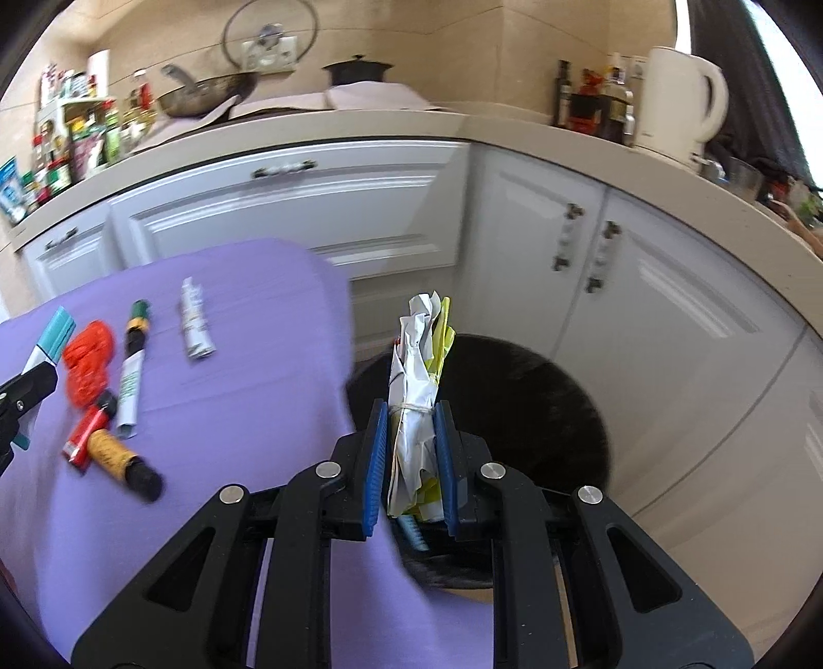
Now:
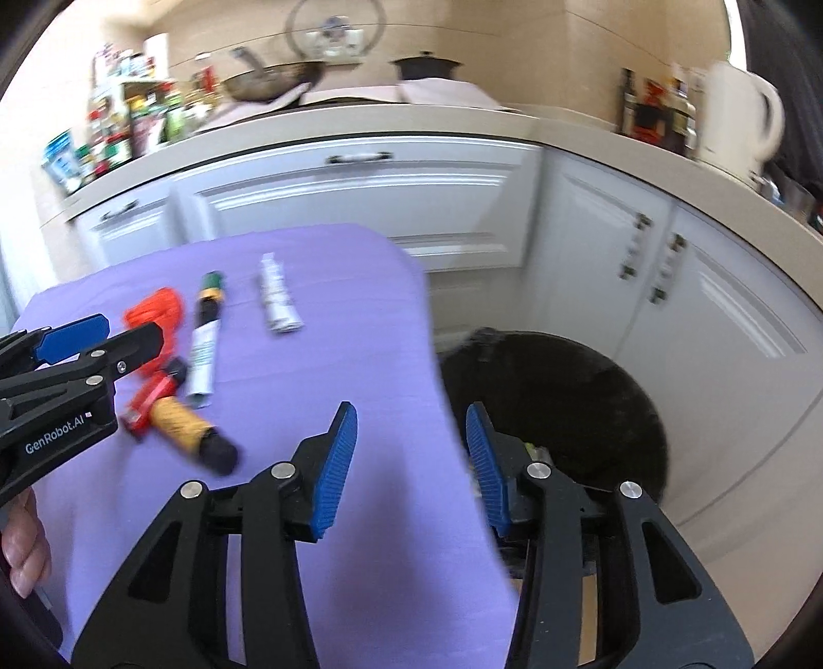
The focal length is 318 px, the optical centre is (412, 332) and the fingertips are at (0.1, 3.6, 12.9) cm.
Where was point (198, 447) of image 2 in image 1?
[125, 476]
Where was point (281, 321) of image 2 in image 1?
[197, 347]
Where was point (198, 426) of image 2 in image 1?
[124, 457]
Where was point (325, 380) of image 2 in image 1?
[238, 403]
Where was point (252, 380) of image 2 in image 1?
[173, 408]
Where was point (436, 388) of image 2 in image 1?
[342, 406]
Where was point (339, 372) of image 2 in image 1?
[250, 395]
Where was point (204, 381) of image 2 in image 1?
[131, 411]
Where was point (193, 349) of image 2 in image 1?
[122, 380]
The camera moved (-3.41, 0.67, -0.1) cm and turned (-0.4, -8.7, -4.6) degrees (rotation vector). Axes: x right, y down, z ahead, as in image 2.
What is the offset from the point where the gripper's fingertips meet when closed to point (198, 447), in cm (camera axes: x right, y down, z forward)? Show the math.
In image 1: (125, 476)
Lens distortion: too large to triangulate
Estimated depth ≈ 13.6 cm
Right of the camera ≈ -11.7 cm
Down from the camera ≈ 6.3 cm
From the fingertips = (right, down, depth) − fingertips = (-11.7, 6.3, 13.6) − (0.1, 3.6, 12.9) = (-11.8, 2.7, 0.7) cm
Is that point where the fingertips would close? no
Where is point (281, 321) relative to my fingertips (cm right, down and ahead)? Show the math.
In image 1: (197, 347)
Lens distortion: too large to triangulate
Estimated depth ≈ 23.7 cm
Right of the camera ≈ -10.4 cm
Down from the camera ≈ -0.9 cm
From the fingertips = (right, down, depth) − fingertips = (-10.4, -0.9, 23.7) − (0.1, 3.6, 12.9) = (-10.5, -4.5, 10.8) cm
Is that point where the fingertips would close? no
